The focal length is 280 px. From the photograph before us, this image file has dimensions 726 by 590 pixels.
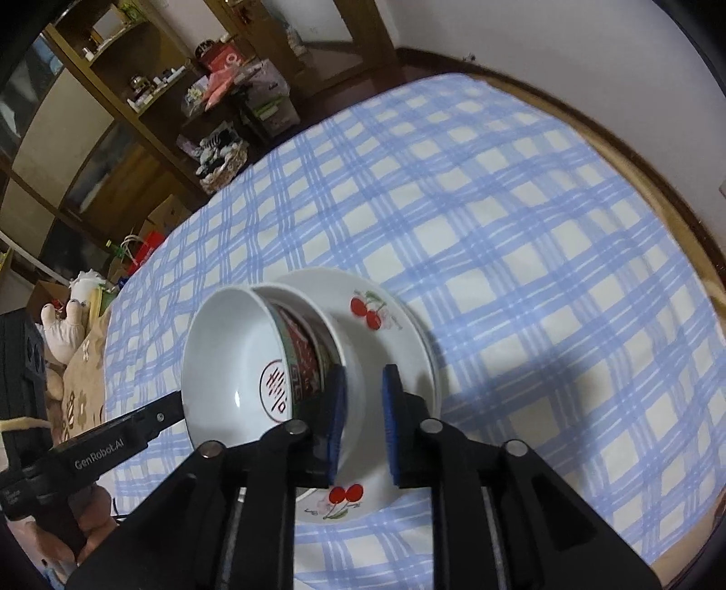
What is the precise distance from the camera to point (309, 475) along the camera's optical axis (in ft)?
0.214

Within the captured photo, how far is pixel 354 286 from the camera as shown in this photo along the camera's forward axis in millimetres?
188

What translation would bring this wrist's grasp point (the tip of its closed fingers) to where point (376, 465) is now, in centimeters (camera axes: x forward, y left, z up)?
(3.1, -0.9, -7.1)

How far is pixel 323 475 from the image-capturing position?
0.065 metres

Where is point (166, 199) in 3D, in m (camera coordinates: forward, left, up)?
(1.052, 0.950, 0.495)

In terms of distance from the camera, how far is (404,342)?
0.559 ft

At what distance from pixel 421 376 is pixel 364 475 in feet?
0.262

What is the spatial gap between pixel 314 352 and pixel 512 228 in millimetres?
181

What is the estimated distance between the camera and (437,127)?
0.281 meters

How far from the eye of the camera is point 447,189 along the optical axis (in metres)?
0.236

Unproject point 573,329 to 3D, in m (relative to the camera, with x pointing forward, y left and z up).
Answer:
(0.154, -0.147, -0.020)

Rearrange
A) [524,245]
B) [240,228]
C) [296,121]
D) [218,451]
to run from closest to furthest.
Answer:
[218,451], [524,245], [240,228], [296,121]

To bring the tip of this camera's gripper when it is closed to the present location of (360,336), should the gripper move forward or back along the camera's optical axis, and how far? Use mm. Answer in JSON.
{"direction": "forward", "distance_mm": 64}

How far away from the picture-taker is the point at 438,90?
32.1cm

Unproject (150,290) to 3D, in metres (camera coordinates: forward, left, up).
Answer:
(0.402, 0.384, 0.019)

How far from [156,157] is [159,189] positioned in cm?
19.9

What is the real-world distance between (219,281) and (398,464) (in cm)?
31.7

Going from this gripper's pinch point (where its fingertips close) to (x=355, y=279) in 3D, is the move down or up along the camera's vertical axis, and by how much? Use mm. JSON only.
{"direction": "up", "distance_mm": 51}

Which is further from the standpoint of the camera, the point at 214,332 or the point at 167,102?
the point at 167,102

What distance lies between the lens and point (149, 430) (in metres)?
0.119

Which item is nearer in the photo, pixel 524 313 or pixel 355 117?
pixel 524 313

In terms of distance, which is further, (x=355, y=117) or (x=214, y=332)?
(x=355, y=117)

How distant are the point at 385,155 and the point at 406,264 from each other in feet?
0.496

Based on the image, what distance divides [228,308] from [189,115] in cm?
135.3

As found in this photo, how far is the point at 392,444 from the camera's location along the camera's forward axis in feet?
0.248

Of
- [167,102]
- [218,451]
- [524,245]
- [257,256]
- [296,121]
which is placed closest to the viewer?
[218,451]

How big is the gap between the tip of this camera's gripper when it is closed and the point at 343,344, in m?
0.020
